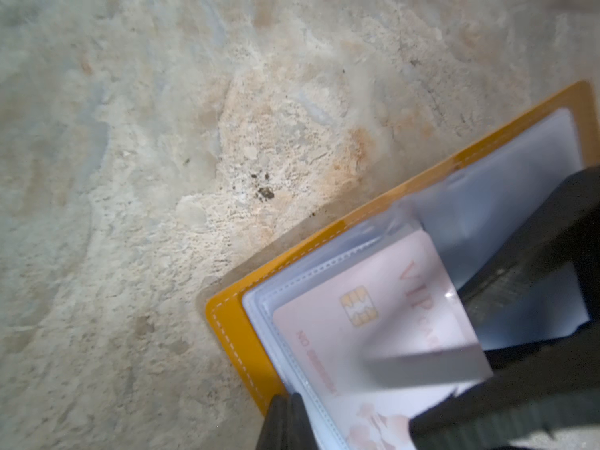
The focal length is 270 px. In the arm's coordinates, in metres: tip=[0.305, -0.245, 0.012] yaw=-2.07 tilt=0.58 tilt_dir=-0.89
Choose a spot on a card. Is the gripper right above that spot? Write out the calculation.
Card: pixel (385, 315)
Where the gripper would land: (278, 401)
Offset right in the picture ~ 0.027 m
Offset up in the picture ~ 0.032 m
Picture right, in the arm's axes = (cos(yaw), sin(yaw)) = (cos(-2.07), sin(-2.07)) = (-0.479, -0.878)
Picture up, in the arm's axes = (-sin(yaw), cos(yaw)) = (0.878, -0.479)
Move = offset right * picture right + offset up * picture up = 0.027 * (-0.479, -0.878) + 0.032 * (0.878, -0.479) = (0.015, -0.039) m
Target = tip + move = (0.305, -0.245) + (0.015, -0.039) = (0.320, -0.284) m
Distance to move = sqrt(0.015**2 + (-0.039)**2) = 0.042 m
Lined up (within 0.02 m)? 0.042 >= 0.02, so no
